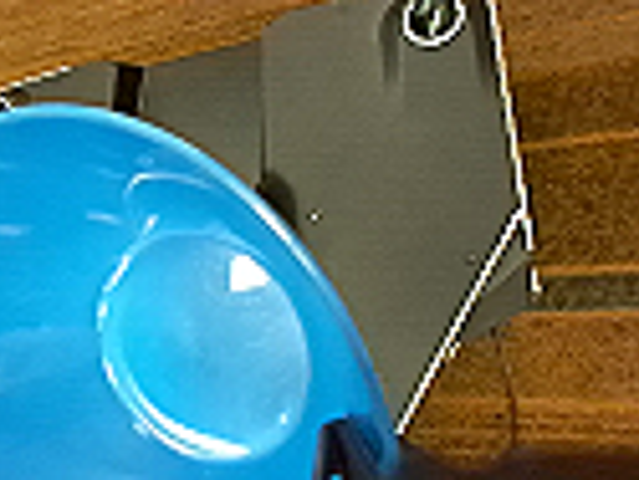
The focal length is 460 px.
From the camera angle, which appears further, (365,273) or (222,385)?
(365,273)

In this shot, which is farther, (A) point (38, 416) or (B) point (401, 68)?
(B) point (401, 68)

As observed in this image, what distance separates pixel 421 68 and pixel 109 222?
0.362 metres

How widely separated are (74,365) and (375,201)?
0.299 m

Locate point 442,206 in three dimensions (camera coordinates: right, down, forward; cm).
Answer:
(10.4, -2.9, 40.5)

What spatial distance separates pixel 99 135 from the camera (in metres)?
0.127

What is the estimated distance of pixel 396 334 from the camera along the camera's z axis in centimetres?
38.5

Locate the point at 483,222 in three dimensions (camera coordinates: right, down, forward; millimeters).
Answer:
(133, -15, 390)

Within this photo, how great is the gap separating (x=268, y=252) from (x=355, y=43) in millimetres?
375

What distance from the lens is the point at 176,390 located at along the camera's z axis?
0.180 metres

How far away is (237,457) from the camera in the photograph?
0.574ft

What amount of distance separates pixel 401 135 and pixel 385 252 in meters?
0.113

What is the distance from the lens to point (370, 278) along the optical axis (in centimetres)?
40.4

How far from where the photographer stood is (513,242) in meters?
0.386

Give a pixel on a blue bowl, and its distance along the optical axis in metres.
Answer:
(115, 308), 0.184 metres

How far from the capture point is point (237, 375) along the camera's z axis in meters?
0.172

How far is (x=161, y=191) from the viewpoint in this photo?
0.151 m

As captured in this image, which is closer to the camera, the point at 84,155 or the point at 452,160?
the point at 84,155
